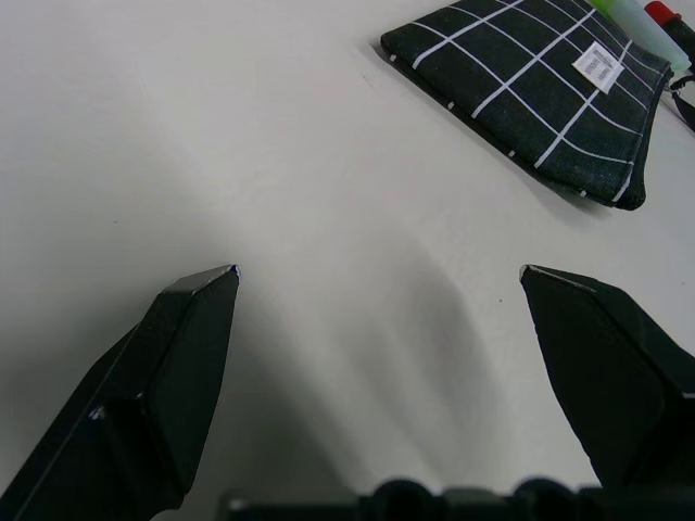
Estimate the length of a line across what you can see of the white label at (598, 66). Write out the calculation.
Physical size ~ 2.2 cm
Endpoints: (584, 53), (614, 80)
Size in the image = sqrt((614 - 584)**2 + (80 - 53)**2) = 40 px
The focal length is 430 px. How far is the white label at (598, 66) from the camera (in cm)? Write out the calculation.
Distance from the camera = focal length * physical size / size in the image = 430 * 2.2 / 40 = 23.7 cm
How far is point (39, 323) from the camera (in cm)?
9.1
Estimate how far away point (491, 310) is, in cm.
13.7
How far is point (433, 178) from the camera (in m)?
0.163
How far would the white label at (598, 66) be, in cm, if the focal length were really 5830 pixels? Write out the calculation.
Distance from the camera = focal length * physical size / size in the image = 5830 * 2.2 / 40 = 320.7 cm
